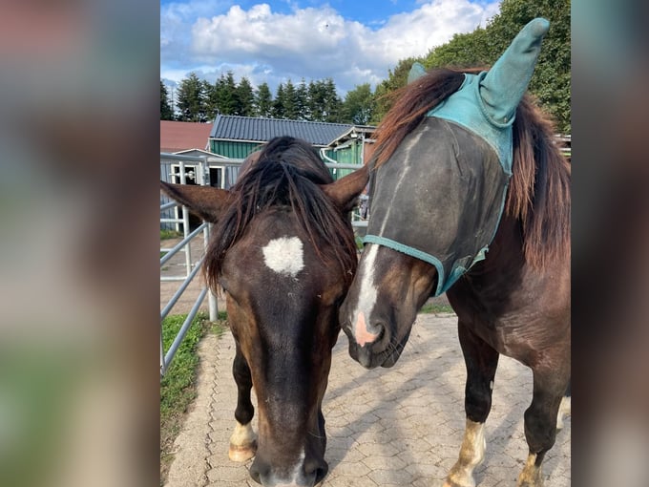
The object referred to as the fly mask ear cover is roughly fifty-four centimetres long.
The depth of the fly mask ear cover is one hundred nine centimetres.
